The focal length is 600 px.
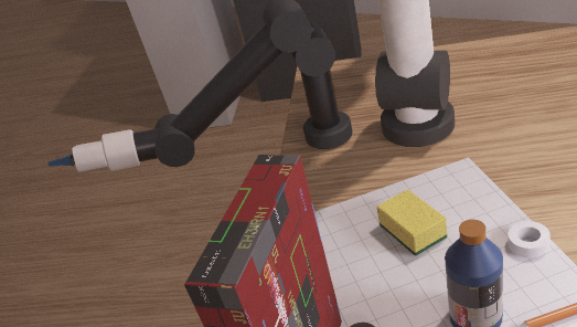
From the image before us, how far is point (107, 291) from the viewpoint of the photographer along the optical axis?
2041mm

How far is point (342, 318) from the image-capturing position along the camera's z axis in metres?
0.802

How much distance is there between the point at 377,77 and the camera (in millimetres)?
1062

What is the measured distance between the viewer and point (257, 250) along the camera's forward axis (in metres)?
0.543

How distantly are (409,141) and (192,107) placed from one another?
0.398 m

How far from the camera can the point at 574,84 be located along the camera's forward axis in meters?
1.149

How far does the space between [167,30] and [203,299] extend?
2174 millimetres

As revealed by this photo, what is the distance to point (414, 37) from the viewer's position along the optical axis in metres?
0.988

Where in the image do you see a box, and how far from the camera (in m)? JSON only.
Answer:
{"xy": [270, 302], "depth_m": 0.571}

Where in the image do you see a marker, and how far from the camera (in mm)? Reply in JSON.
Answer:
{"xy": [553, 316], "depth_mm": 712}

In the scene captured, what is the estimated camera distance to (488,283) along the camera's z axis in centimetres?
67.4

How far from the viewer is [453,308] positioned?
723mm

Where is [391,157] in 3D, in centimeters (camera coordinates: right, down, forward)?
(18.7, -1.1, 108.3)

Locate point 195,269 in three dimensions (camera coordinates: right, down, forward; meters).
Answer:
(-0.082, 0.093, 0.532)

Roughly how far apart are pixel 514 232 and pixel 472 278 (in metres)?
0.202
